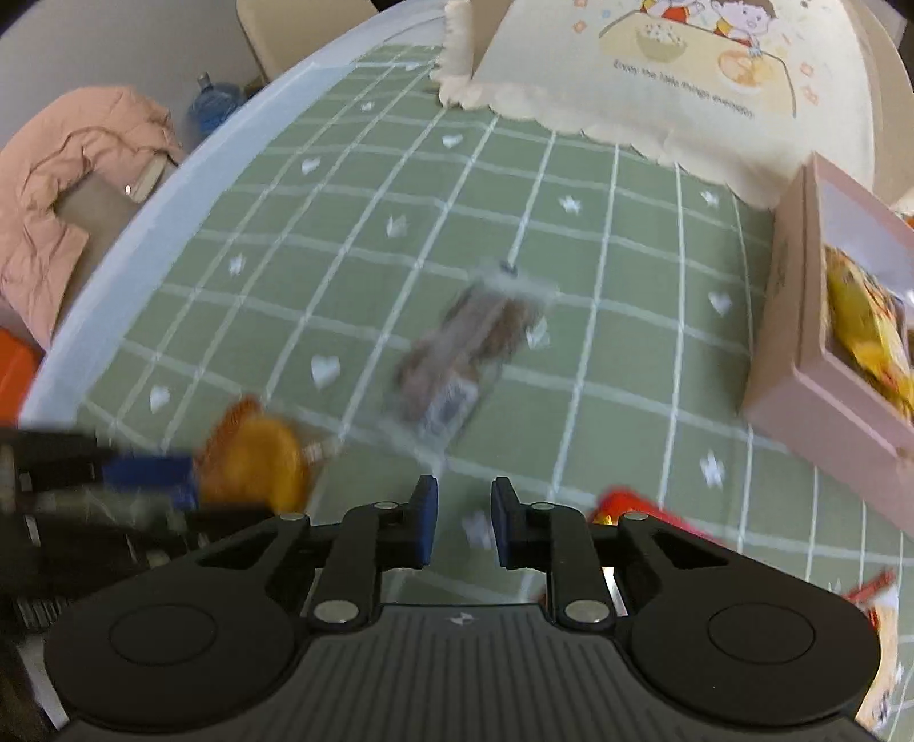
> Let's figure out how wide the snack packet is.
0.039 m
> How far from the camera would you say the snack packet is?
0.199 m
